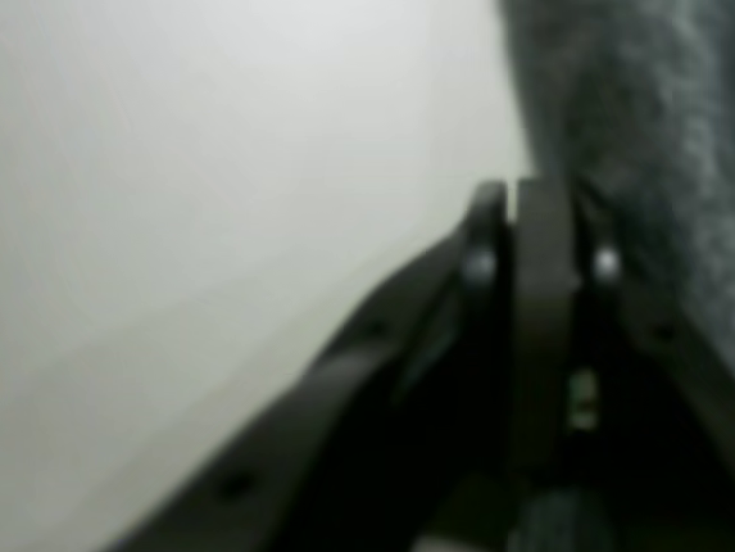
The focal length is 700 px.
Query: Tell me if the spot at pixel column 114, row 414 is nearer to the camera than 60 millimetres.
Result: No
Query: Give me the range from the camera to the spot at pixel column 42, row 4.
Result: 121 millimetres
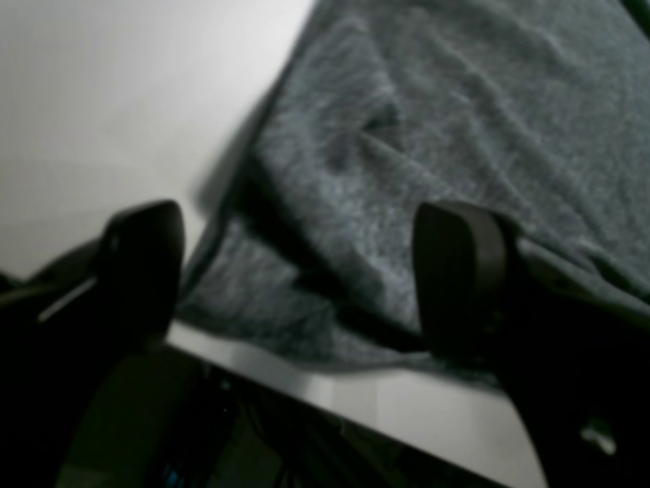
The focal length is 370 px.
Query: Tell me if the spot at pixel column 495, row 196 is nearer to the camera than 500 millimetres.
Result: Yes
Query: Give me the range from the camera to the spot at pixel column 587, row 83.
Result: 219 millimetres
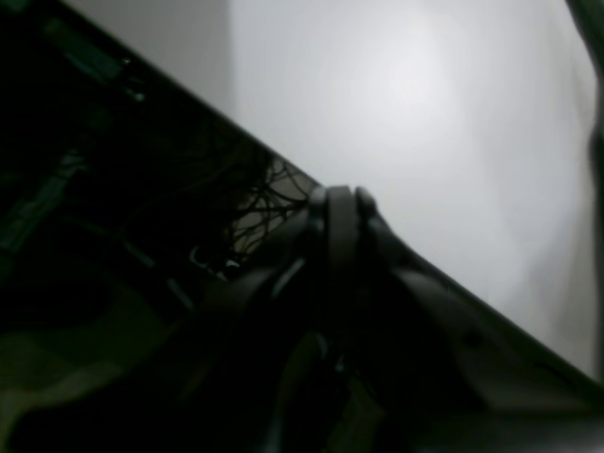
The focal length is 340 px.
Query: Tell me if the spot at pixel column 479, row 250 is nearer to the camera than 100 millimetres.
Result: No
Query: Give me the range from the camera to the spot at pixel column 533, row 196.
Result: 231 millimetres
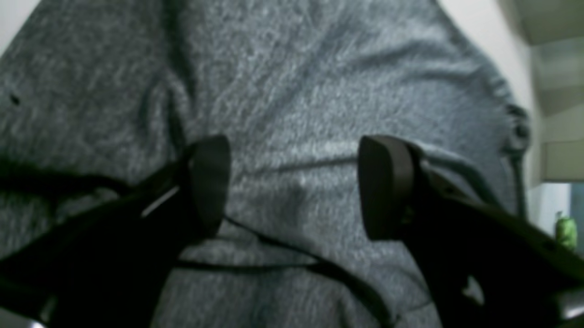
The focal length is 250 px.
Query: Tell me if the spot at pixel column 195, row 174 is nearer to the camera than 50 millimetres.
Result: No
Query: Give me the range from the camera to the spot at pixel column 403, row 151.
Result: 82 millimetres
